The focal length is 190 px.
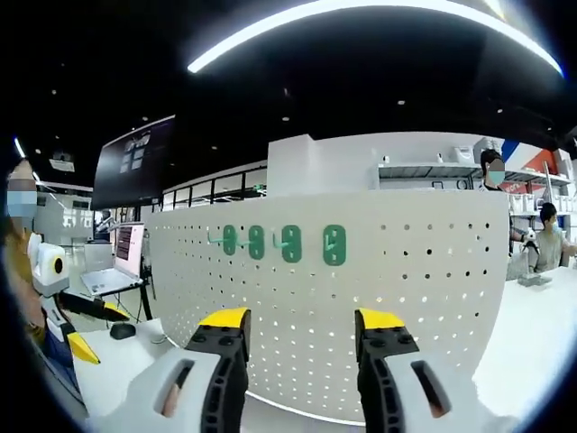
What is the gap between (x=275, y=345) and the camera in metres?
0.231

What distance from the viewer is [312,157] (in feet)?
9.237

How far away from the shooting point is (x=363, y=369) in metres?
0.061

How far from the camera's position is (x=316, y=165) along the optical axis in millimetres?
2824

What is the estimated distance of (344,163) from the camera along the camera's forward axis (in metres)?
2.644

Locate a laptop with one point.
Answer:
(122, 262)

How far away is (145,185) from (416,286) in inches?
31.56

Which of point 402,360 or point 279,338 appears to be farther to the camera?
point 279,338

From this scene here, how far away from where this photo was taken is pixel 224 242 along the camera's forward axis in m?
0.270

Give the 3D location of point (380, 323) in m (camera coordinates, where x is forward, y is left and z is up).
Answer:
(0.084, -0.043, -0.054)

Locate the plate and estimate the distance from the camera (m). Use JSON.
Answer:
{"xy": [406, 298], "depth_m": 0.169}

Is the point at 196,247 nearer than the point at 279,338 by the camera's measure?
No

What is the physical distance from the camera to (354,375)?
183 mm

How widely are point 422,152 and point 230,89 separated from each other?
2.771 m

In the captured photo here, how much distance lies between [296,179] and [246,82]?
1589mm

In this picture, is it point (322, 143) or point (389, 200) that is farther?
point (322, 143)

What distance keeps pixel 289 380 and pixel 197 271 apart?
0.244 meters

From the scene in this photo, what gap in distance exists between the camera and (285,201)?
23.2cm

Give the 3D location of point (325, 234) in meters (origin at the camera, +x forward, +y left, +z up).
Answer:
(0.210, -0.028, -0.014)
